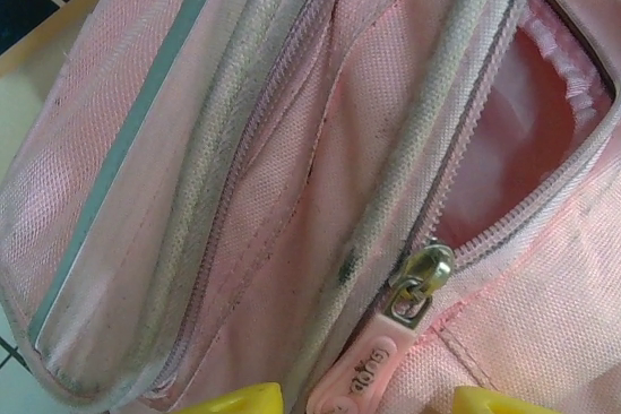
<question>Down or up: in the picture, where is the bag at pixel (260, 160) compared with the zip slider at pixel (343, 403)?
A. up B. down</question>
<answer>A.</answer>
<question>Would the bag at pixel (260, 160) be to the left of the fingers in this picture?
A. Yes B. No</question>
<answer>A.</answer>
